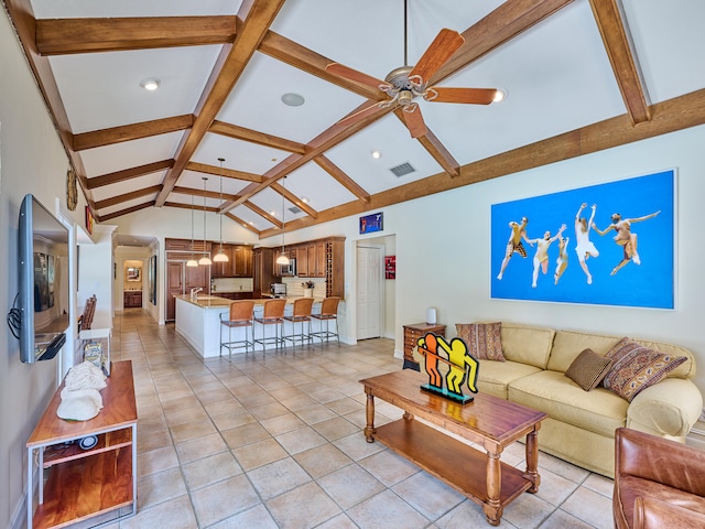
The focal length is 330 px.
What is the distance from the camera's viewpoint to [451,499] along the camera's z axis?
7.29 feet

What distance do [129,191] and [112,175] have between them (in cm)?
190

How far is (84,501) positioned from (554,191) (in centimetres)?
485

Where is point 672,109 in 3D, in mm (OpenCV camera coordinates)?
(2840, -1374, 2959)

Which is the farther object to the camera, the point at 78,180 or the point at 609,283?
the point at 78,180

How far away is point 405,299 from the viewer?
5.73m

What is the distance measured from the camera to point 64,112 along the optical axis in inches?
125

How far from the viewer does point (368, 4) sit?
8.70 ft

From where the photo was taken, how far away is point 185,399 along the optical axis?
397 cm

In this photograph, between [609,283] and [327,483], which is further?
[609,283]

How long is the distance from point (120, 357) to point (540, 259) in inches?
270

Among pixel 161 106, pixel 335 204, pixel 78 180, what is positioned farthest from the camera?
pixel 335 204

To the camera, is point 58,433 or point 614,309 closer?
point 58,433

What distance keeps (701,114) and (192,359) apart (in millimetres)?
7069

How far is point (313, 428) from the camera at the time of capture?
323 centimetres

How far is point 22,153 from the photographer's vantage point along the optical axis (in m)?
1.97

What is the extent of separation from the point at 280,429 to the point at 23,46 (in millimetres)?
3330

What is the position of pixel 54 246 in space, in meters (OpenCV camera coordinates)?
(-2.16, -0.13, 2.41)

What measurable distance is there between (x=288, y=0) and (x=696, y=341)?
14.4ft

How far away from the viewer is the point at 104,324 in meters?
7.73

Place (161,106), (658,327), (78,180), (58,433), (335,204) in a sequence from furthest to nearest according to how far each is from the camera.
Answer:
1. (335,204)
2. (78,180)
3. (161,106)
4. (658,327)
5. (58,433)

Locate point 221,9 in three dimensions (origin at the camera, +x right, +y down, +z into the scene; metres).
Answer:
(-1.00, -1.96, 2.56)

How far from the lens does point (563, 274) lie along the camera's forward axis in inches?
145
